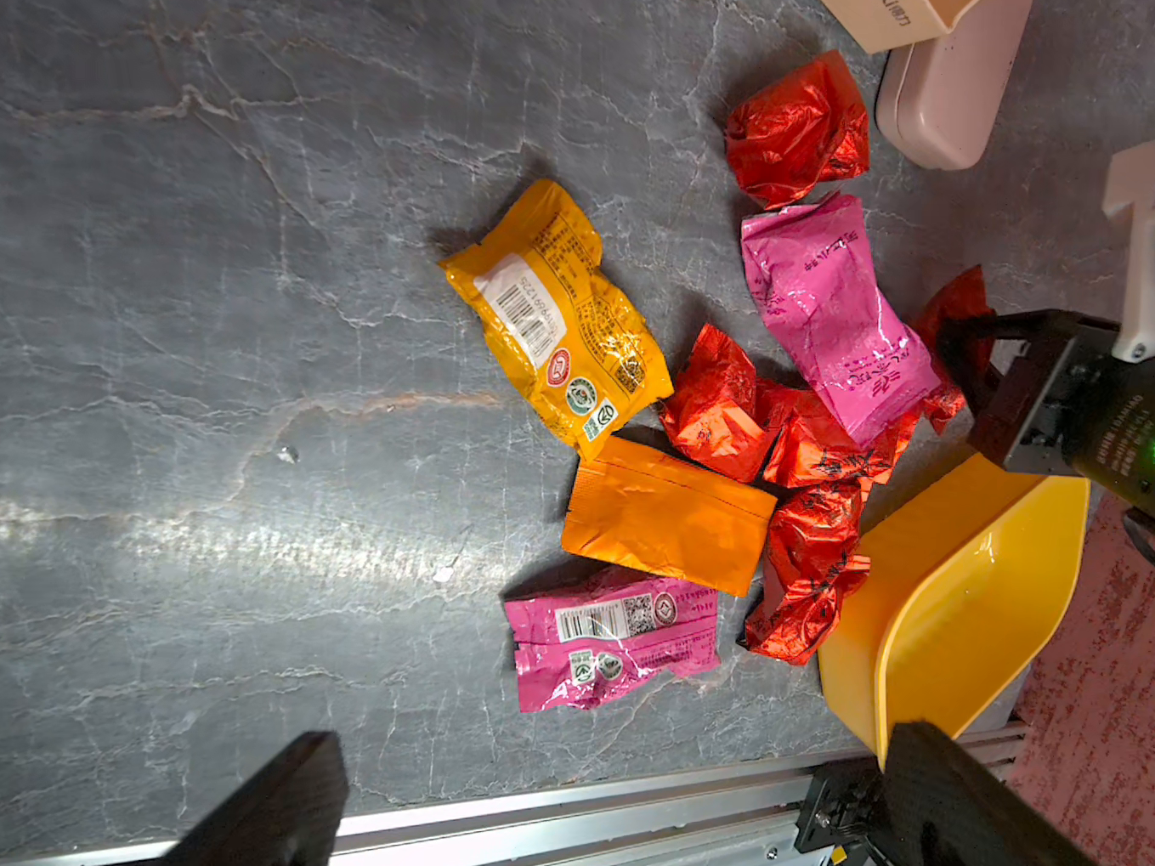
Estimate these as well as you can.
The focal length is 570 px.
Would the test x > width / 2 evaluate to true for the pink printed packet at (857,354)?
yes
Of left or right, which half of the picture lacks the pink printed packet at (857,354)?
left
